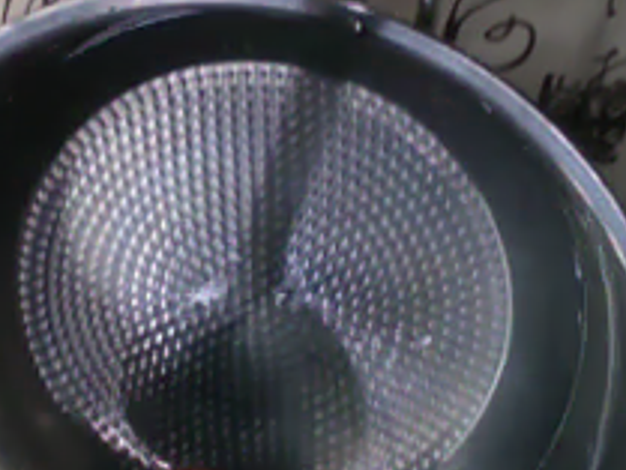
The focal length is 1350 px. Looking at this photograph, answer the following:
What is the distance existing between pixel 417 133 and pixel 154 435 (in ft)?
0.536

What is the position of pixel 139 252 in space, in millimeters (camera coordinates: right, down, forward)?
(-67, 7, 516)

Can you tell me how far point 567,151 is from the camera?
395 mm

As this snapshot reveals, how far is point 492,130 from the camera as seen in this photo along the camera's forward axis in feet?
1.497

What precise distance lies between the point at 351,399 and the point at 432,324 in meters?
0.045

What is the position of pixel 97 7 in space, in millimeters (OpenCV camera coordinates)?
(-62, -66, 386)

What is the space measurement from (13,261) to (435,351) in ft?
0.541

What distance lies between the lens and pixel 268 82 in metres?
0.488

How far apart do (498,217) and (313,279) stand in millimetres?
74

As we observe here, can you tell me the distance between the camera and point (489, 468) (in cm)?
52.0

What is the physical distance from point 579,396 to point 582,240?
2.62 inches

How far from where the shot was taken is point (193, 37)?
1.545ft

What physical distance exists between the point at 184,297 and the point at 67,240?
50 millimetres

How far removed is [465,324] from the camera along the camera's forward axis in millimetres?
509

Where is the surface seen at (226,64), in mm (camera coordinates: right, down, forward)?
(-31, -62, 487)

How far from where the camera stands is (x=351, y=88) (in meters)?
0.483

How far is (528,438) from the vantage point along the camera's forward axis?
20.06 inches

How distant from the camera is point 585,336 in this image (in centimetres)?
47.4
